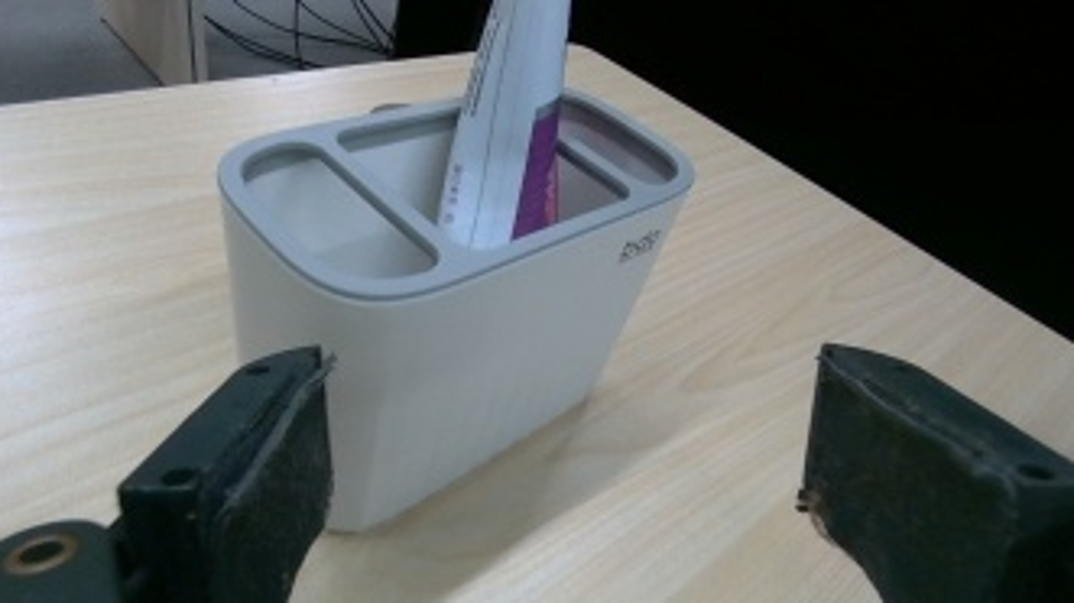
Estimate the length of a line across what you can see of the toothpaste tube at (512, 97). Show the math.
Real size ≈ 3.0 cm
Endpoints: (467, 95), (560, 101)
Size in the image = √((560 - 467)² + (101 - 95)²) = 93 px
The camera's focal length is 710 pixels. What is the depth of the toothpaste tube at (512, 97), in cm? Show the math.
Depth = focal length · real size / size in the image = 710 · 3.0 / 93 = 22.9 cm
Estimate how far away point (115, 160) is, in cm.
36.6
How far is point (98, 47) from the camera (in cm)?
179.0
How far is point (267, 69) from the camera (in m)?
1.853
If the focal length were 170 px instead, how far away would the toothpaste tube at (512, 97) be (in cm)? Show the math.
Depth = focal length · real size / size in the image = 170 · 3.0 / 93 = 5.5 cm
